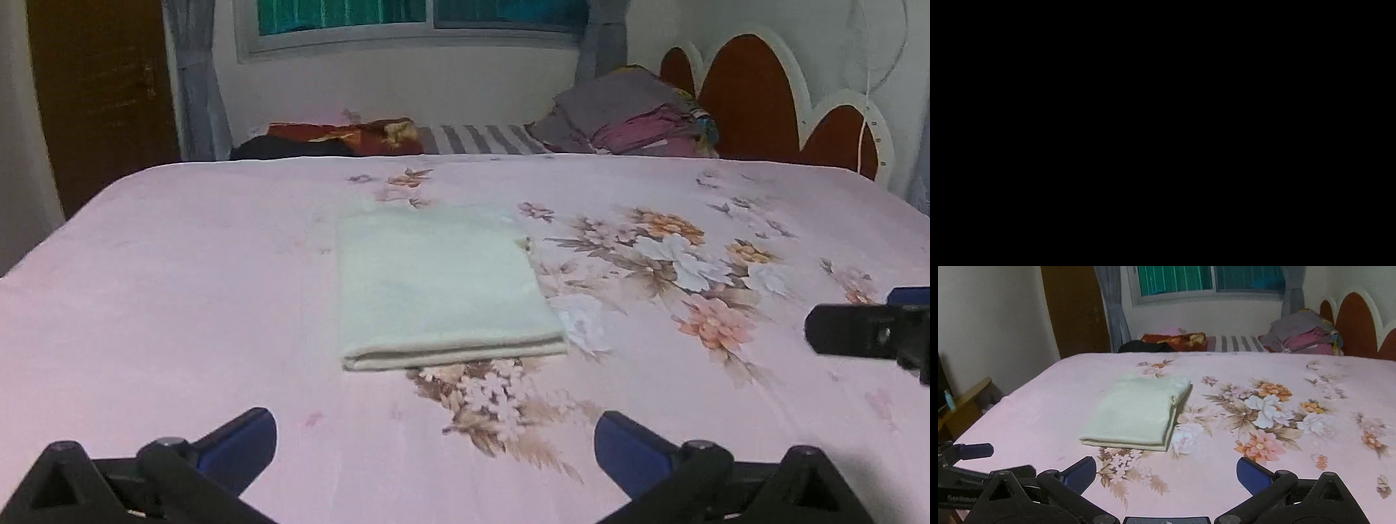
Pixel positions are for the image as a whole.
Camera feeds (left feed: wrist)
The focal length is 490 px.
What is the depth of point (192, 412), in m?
0.33
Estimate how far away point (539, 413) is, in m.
0.34
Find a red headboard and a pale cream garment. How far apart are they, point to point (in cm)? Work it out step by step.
Red headboard: at (752, 107), depth ≈ 147.7 cm
Pale cream garment: at (444, 289), depth ≈ 42.3 cm
Difference in the image plane ≈ 137.9 cm
Depth difference = 147.7 - 42.3 = 105.4 cm
Distance = √(difference in the image plane² + depth difference²) = √(137.9² + 105.4²) = 173.6 cm
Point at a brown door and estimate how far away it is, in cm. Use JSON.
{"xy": [101, 48], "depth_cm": 172.9}
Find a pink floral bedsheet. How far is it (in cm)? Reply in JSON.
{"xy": [153, 311], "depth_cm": 43.1}
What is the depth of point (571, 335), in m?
0.42
